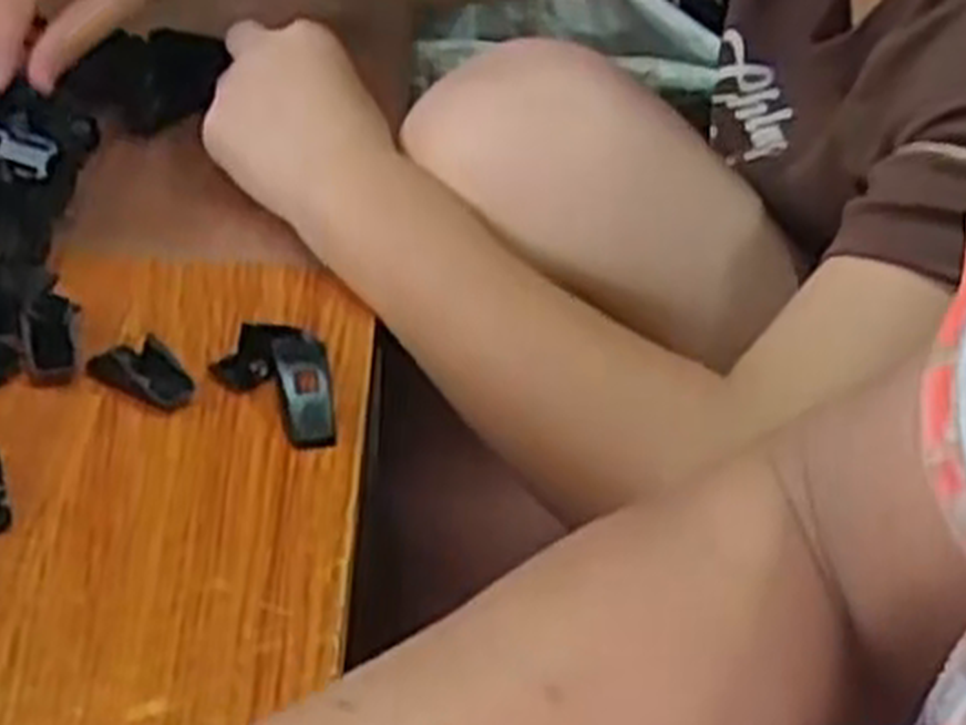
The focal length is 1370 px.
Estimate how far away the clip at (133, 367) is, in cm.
48.1
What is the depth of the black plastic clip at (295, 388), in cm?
49.1
